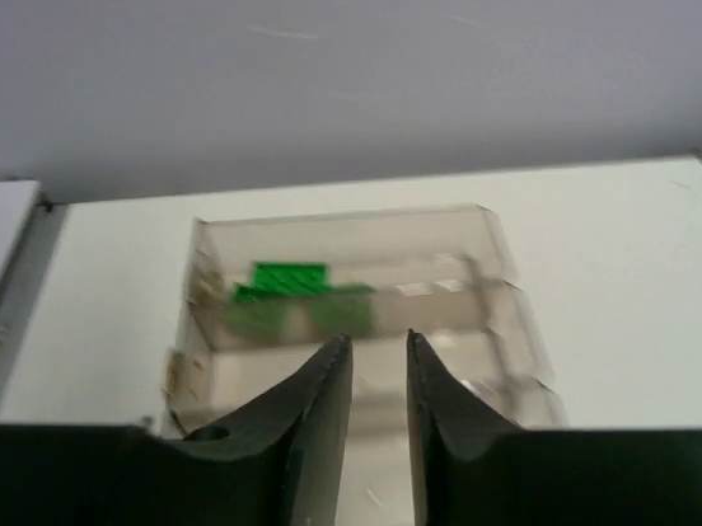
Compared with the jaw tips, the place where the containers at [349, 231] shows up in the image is higher.
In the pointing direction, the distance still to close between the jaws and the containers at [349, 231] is 20 cm.
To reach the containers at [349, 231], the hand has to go left.
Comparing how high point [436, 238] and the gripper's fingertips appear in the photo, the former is higher.
